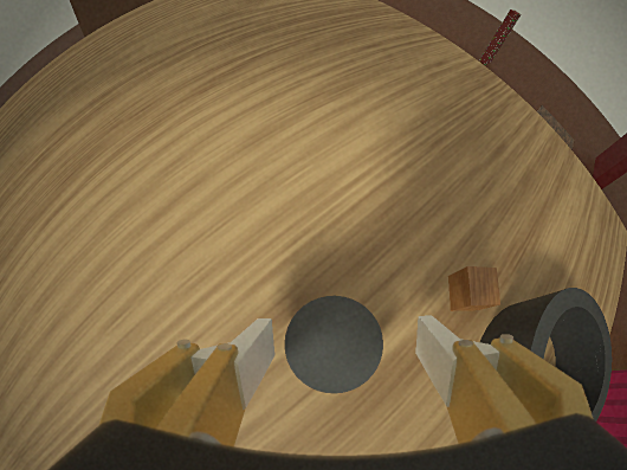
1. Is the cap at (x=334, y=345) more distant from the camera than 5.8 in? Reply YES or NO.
NO
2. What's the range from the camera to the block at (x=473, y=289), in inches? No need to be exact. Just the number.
5
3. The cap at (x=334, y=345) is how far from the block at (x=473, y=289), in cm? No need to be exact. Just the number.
8
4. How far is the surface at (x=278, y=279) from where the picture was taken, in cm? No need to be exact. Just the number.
15
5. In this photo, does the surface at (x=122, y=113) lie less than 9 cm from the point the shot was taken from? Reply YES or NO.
NO
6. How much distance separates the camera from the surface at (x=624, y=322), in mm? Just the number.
930
